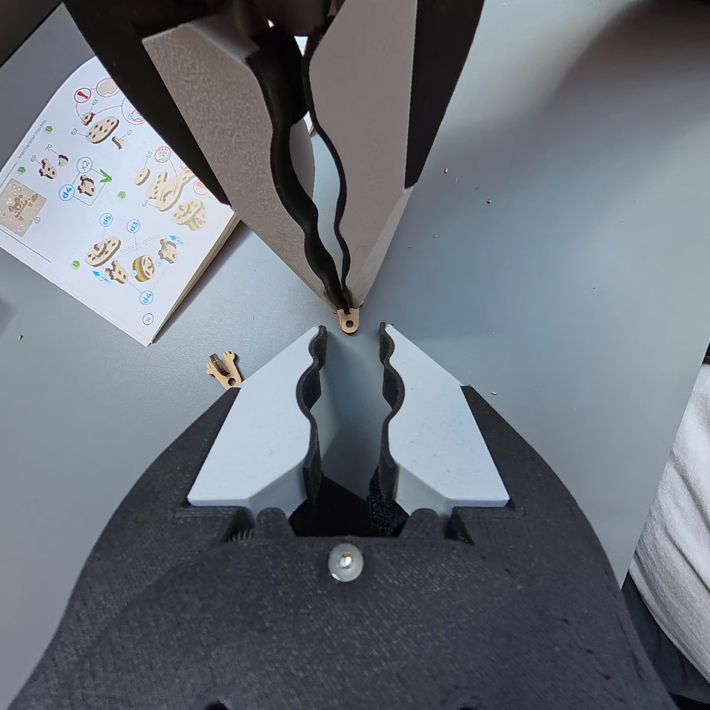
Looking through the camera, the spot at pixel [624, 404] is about 14.4 cm away.
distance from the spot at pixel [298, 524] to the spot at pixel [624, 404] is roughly 16.6 cm
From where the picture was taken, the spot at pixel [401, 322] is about 15.7 cm away.
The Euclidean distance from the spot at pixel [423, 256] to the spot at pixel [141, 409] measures 16.8 cm.
